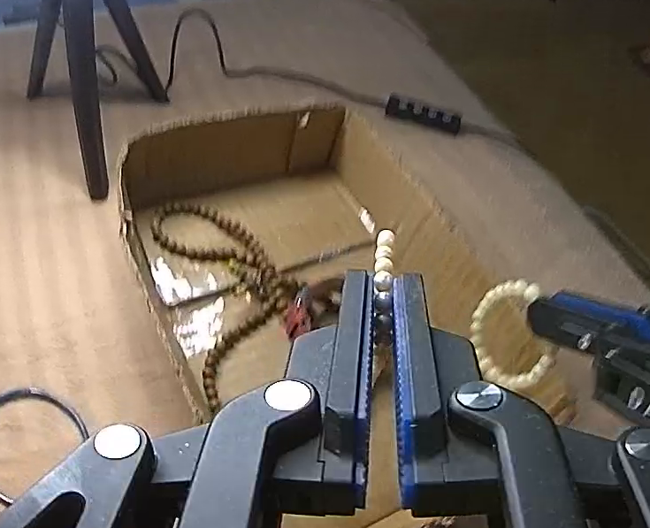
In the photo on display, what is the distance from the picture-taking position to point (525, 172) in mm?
467

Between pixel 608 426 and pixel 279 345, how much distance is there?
0.734 ft

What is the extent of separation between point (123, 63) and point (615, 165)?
1028 mm

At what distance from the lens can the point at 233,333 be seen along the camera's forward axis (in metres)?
0.31

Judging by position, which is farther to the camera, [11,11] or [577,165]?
[577,165]

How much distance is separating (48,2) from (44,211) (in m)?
0.15

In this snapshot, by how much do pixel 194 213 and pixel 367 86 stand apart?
0.23 meters

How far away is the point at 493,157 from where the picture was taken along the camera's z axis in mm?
467

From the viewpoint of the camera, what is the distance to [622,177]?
1.04 metres

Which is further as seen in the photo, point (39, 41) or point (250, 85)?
point (250, 85)

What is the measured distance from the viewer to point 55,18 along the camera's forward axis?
0.34 meters

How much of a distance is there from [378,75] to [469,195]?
0.17m

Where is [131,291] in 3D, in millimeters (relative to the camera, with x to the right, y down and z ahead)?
(-119, 20, 323)

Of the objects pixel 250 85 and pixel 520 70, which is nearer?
pixel 250 85

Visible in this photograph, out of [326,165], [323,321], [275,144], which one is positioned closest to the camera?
[323,321]

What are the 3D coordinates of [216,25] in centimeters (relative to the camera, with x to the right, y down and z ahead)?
(-11.5, -23.8, 50.9)

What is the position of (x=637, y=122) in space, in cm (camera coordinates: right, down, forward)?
(80.0, -33.5, 119.8)

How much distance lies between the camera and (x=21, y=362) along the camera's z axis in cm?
27.9

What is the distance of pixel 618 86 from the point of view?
1.29m

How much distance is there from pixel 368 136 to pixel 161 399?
0.22m

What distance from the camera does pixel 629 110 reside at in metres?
1.22

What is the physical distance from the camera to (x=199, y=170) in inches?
13.94

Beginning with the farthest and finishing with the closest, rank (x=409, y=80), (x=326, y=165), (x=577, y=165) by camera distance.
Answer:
(x=577, y=165), (x=409, y=80), (x=326, y=165)
